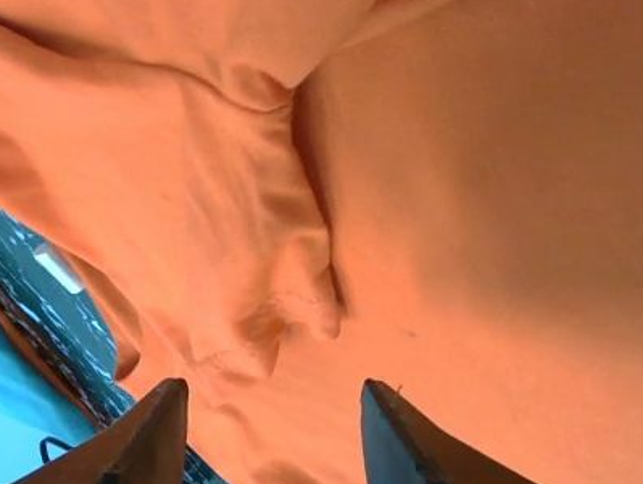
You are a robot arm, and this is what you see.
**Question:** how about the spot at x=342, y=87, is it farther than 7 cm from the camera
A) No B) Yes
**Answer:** B) Yes

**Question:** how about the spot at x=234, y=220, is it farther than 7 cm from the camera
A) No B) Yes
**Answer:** B) Yes

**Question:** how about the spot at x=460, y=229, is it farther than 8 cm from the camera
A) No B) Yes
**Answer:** B) Yes

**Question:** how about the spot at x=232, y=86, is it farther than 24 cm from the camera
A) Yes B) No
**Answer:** B) No

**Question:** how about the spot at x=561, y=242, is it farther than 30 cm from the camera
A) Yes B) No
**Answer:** B) No

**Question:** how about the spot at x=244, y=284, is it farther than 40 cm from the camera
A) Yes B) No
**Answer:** B) No

